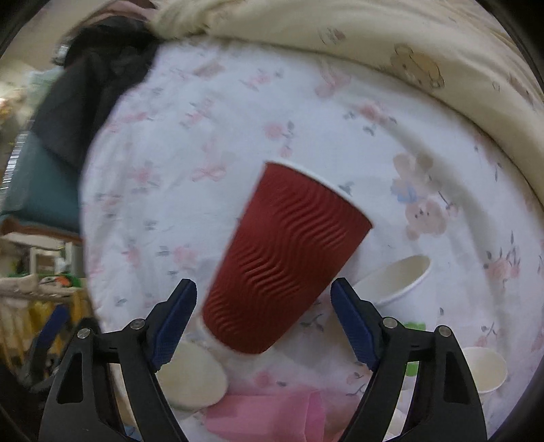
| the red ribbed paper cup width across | 6.3 cm. |
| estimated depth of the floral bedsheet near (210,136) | 22.1 cm. |
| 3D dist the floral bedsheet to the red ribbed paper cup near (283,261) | 18.3 cm. |
